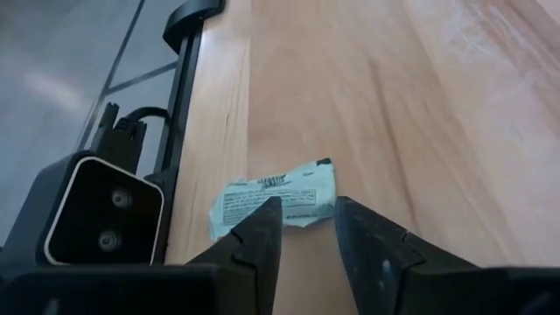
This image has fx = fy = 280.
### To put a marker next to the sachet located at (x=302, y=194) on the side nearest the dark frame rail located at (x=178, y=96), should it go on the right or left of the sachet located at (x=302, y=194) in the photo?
left

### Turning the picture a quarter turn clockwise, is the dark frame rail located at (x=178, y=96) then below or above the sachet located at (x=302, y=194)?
above

